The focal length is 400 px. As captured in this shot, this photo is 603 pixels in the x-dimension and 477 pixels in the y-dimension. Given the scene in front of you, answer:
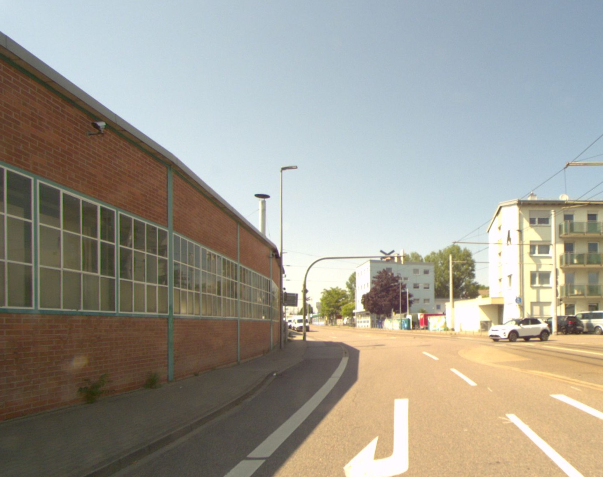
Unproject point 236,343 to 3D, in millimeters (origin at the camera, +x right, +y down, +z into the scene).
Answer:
(-2153, 3729, 14625)

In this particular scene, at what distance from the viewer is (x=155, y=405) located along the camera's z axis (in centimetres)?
801

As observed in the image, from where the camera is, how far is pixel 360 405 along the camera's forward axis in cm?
738

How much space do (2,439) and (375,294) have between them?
70.1m

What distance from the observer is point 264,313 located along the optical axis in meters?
19.8

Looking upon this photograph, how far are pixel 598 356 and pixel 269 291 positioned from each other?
14606 mm

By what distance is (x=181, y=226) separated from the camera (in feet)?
36.6

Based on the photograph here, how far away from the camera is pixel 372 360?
612 inches

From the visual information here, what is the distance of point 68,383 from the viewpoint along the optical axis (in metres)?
7.34

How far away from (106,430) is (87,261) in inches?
153

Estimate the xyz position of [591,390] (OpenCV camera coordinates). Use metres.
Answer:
(6.20, 3.13, 6.92)

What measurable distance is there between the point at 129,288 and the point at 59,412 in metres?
2.63

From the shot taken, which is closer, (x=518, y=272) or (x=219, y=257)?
(x=219, y=257)

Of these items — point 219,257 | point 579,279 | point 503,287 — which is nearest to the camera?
point 219,257

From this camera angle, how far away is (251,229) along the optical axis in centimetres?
1677

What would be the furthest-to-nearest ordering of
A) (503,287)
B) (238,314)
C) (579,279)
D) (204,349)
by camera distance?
(503,287) → (579,279) → (238,314) → (204,349)

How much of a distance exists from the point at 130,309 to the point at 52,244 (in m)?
1.62

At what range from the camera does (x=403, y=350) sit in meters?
19.4

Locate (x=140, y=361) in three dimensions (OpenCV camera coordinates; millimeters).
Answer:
(-3197, 2613, 9028)

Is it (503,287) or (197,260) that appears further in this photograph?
(503,287)

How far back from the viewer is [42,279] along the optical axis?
24.7 ft

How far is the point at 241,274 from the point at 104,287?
24.1 feet

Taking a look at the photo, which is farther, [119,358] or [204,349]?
[204,349]
